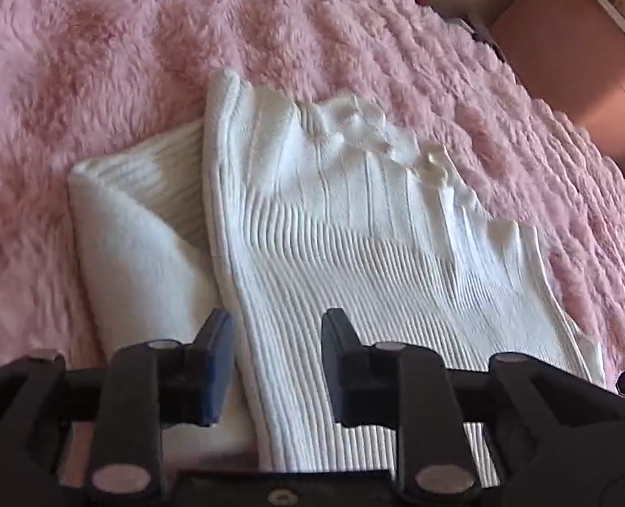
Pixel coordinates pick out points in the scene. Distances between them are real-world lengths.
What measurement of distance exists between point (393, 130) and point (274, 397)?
0.275 metres

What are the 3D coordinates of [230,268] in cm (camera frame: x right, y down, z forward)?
(-3.6, 0.7, 23.9)

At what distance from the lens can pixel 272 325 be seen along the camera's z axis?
0.240 m

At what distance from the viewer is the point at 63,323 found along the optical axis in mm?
180

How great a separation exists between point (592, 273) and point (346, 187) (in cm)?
42.8

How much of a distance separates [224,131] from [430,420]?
0.231m

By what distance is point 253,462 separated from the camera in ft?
0.648

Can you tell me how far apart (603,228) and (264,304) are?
27.83 inches

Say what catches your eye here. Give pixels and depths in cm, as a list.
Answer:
- white ribbed garment (343, 223): 32.5 cm

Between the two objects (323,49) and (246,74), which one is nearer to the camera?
(246,74)

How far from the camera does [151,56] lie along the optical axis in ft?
0.934

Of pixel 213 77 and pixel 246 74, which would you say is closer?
pixel 213 77

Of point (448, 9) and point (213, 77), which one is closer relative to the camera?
point (213, 77)

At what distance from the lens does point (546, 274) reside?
0.468 meters

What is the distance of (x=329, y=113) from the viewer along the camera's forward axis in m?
0.379

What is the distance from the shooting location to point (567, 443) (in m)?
0.067

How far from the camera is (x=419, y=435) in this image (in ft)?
0.244

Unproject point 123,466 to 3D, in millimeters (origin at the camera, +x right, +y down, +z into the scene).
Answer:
(-23, 28, 64)
